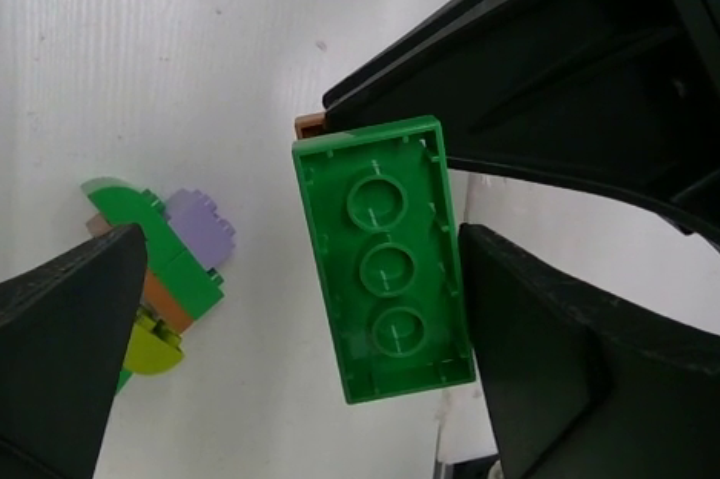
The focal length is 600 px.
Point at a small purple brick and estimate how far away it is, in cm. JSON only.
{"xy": [201, 231], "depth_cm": 28.4}
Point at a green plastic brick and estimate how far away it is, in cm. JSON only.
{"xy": [372, 181], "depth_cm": 13.1}
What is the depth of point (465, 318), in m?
0.137
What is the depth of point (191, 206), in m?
0.281
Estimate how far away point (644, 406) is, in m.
0.065
